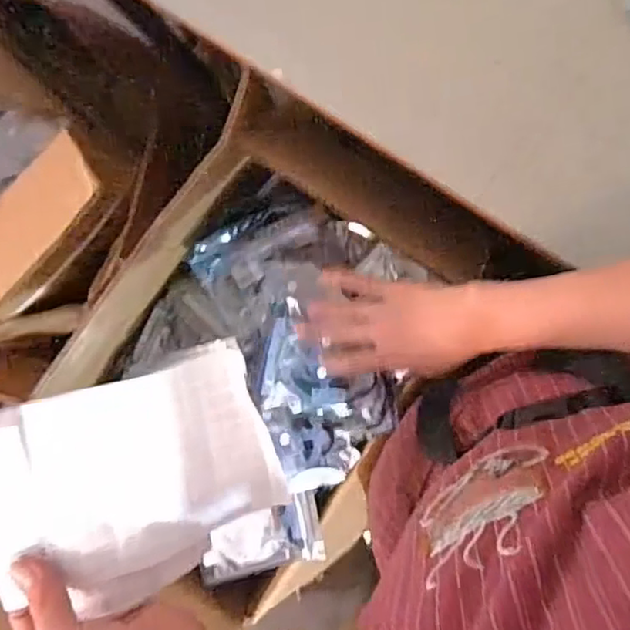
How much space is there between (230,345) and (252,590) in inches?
12.00

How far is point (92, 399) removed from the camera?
423 mm

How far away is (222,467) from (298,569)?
34.7cm

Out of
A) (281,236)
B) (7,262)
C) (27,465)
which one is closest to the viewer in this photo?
(27,465)

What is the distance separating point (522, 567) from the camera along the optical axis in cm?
26.1

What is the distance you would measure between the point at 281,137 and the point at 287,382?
266 mm

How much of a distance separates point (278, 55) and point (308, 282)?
0.266 m

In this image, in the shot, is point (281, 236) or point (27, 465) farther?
point (281, 236)

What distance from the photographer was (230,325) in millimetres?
730

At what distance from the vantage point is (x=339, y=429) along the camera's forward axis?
0.737 metres

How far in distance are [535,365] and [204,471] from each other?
29.8cm

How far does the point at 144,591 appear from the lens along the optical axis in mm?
469

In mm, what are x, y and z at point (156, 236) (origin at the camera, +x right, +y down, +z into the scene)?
(-150, -79, 608)

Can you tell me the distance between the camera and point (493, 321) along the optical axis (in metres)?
0.493

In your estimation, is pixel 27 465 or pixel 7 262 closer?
pixel 27 465

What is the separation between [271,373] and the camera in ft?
2.296

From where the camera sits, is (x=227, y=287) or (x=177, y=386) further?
(x=227, y=287)

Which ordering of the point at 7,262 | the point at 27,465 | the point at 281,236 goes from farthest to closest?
the point at 281,236, the point at 7,262, the point at 27,465

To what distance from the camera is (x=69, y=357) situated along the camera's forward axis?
23.89 inches

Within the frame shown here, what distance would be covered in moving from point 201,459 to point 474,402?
0.216 m

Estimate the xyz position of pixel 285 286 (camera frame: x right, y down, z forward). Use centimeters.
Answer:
(-3.1, -3.6, 71.7)

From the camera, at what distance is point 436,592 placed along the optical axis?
0.297 metres

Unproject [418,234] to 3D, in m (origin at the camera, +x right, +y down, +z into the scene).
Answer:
(0.103, -0.080, 0.594)
